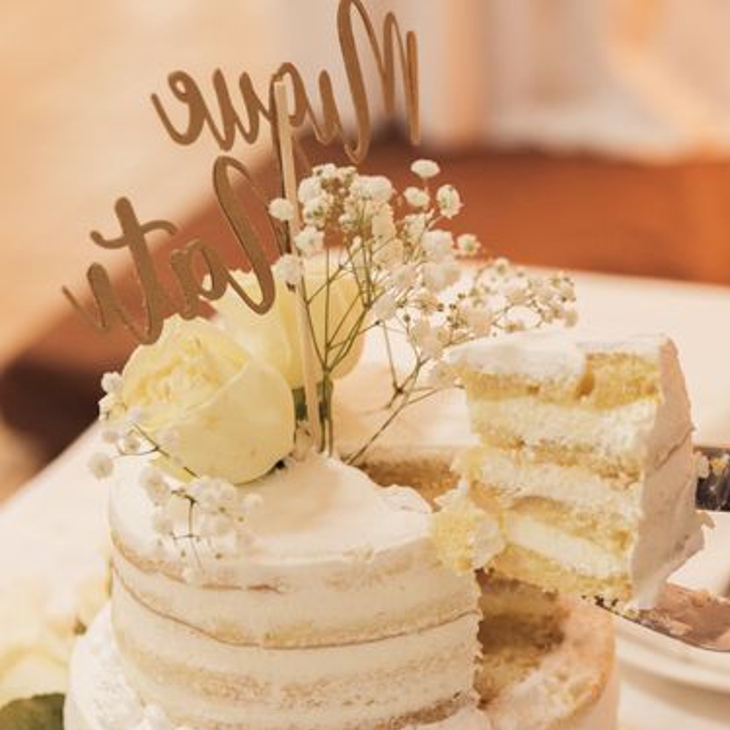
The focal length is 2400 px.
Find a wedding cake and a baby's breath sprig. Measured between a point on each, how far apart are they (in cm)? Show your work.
Wedding cake: at (363, 604), depth: about 91.6 cm
Baby's breath sprig: at (405, 281), depth: about 91.3 cm
Difference across the image: about 12.4 cm
Depth difference = 91.6 - 91.3 = 0.3 cm
Total distance = sqrt(difference across the image^2 + depth difference^2) = sqrt(12.4^2 + 0.3^2) = 12.4 cm
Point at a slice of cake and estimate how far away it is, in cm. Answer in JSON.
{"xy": [583, 460], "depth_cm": 91.6}
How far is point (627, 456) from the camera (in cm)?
89.9
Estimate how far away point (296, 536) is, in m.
0.913
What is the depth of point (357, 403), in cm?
99.8
